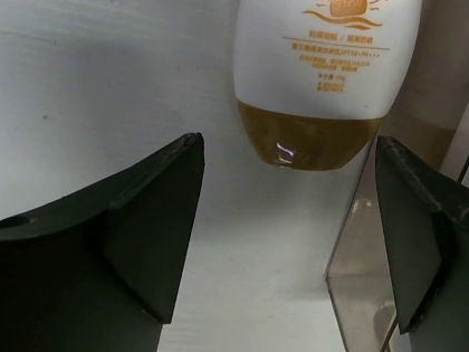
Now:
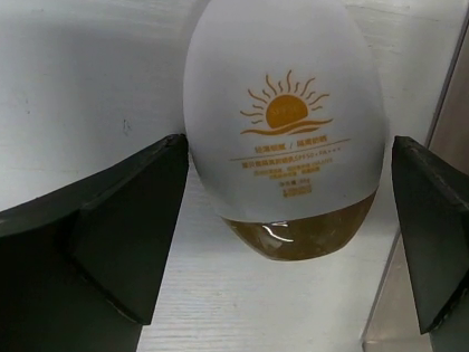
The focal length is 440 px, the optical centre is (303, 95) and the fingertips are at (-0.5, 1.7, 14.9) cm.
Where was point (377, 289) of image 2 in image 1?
[344, 218]
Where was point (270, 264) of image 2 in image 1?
[261, 166]
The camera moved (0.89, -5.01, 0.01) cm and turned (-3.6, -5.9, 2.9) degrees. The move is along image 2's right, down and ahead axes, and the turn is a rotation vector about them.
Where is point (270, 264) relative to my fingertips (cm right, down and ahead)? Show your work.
Match in image 1: (261, 166)
Lens distortion: small
Corrected for the turn = (261, 166) rotated by (3.6, 5.9, -2.9) degrees = (309, 139)
Parallax in y = 139 - 264 = -125 px
Pixels from centre = 139 - 95 = 44 px
Depth = (focal length · move down - pixels from centre · move ahead) / parallax = (440 · (-5.01) - 44 · 0.01) / (-125) = (-2204.4 - 0.44) / (-125) = -2204.84 / (-125) = 17.6 cm
Right of the camera = (x - centre x) · depth / focal length = (270 - 303) · 17.6 / 440 = -1.3 cm
Down from the camera = (y - centre y) · depth / focal length = (264 - 95) · 17.6 / 440 = 6.8 cm
From the fingertips = (right, down, depth) - fingertips = (-1.3, 6.8, 17.6) - (-0.5, 1.7, 14.9) = (-0.8, 5.1, 2.7) cm
Between the fingers? no
